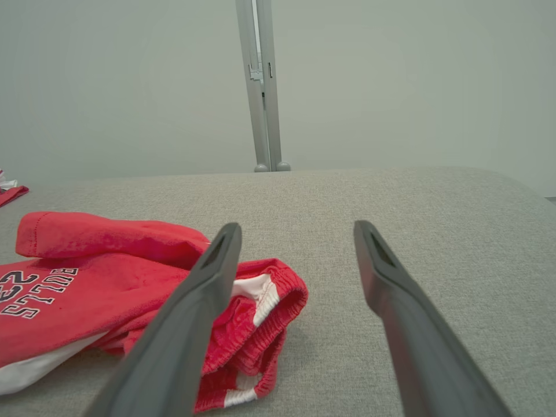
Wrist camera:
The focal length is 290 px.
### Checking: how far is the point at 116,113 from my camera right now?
28.6 inches

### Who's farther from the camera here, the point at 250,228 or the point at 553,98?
the point at 553,98

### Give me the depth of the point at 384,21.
24.1 inches

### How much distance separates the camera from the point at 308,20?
24.4 inches

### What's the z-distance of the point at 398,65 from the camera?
25.8 inches

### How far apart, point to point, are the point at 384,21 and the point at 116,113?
26.6 inches

